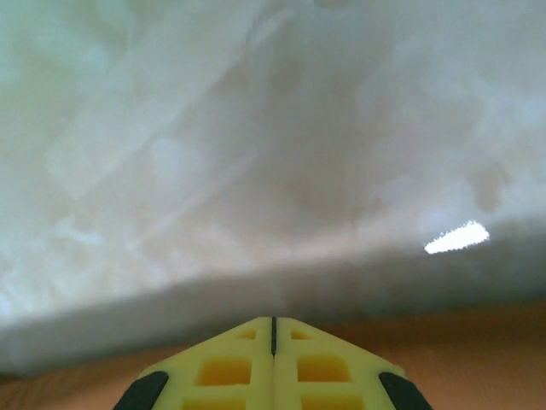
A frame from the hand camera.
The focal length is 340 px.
When you look at this photo, can you tell me which of the two, pixel (23, 357) or pixel (88, 184), is positioned farther away from the camera that took it? Reply in plain English. Farther: pixel (23, 357)
Find the distance between pixel (402, 43) and the camera. In cm, please. Reply in plain English. Depth: 8.3cm.
How far off is pixel (218, 29) from whoever took this picture in cm? Reply in plain English. 8.8cm.
